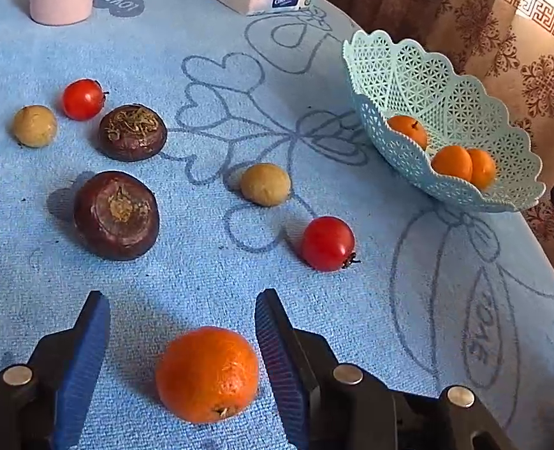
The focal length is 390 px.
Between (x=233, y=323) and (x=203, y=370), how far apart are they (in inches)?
2.43

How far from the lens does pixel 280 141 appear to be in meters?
0.271

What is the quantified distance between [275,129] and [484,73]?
634 millimetres

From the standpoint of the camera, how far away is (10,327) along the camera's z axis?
0.134 m

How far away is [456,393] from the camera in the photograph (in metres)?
0.078

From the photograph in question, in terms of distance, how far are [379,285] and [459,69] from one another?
886mm

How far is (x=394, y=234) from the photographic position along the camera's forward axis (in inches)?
10.04

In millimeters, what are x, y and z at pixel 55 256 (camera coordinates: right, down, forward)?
(-103, 16, 162)

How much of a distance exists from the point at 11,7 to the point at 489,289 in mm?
494

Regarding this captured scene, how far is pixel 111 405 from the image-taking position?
134 mm

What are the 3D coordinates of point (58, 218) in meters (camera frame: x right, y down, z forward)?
(-0.109, -0.002, 0.175)

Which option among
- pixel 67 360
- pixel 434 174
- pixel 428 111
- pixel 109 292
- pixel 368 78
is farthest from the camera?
pixel 428 111

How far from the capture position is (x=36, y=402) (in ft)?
0.197

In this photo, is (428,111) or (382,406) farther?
(428,111)

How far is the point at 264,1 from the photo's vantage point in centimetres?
40.6

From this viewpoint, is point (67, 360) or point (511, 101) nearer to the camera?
point (67, 360)

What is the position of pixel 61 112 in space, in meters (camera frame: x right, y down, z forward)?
(-0.137, -0.073, 0.219)

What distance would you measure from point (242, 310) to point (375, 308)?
78mm

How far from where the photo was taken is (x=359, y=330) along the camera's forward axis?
19.9cm

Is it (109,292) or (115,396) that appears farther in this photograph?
(109,292)

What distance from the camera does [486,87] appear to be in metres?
0.664

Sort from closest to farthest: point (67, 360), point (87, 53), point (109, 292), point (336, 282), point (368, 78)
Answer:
1. point (67, 360)
2. point (109, 292)
3. point (336, 282)
4. point (87, 53)
5. point (368, 78)

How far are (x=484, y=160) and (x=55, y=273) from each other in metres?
0.325
